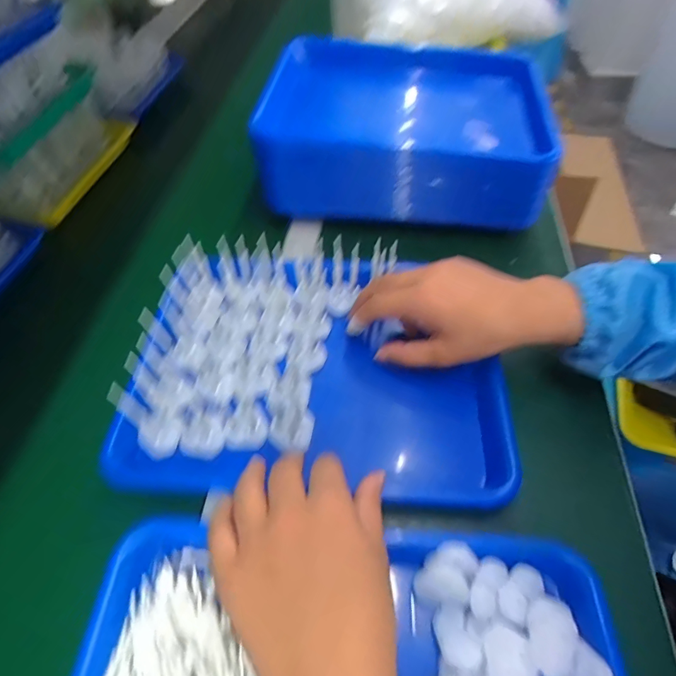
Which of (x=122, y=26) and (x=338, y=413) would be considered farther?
(x=122, y=26)

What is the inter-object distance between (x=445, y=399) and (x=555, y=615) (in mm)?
173

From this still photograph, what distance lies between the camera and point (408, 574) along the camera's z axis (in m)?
0.300

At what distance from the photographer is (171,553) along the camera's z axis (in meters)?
0.311

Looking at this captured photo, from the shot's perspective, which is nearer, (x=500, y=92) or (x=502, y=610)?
(x=502, y=610)

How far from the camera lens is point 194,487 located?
34.0 cm

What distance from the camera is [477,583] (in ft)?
0.953

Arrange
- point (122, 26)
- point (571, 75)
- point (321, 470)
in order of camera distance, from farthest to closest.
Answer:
point (571, 75)
point (122, 26)
point (321, 470)

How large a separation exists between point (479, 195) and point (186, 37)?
150.5cm

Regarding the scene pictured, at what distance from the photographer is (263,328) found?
1.378ft

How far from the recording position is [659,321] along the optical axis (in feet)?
1.065

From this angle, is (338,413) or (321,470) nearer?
(321,470)

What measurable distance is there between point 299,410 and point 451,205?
29.5cm

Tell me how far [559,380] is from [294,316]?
10.46 inches

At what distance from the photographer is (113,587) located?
29.0 cm

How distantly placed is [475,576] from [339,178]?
0.404m

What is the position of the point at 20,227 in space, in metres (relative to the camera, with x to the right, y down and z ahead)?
(-0.380, -0.132, 0.515)

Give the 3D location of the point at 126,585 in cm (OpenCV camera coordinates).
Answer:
(-14.4, 16.9, 29.4)

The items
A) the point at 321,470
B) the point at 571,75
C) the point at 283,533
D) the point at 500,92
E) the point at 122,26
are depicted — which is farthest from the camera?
the point at 571,75

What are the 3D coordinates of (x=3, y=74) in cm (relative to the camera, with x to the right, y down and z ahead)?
(-38.2, -30.1, 49.2)

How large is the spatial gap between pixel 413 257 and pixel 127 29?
5.808 feet

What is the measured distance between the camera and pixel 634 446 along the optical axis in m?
0.560

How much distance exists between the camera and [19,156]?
51.6 cm
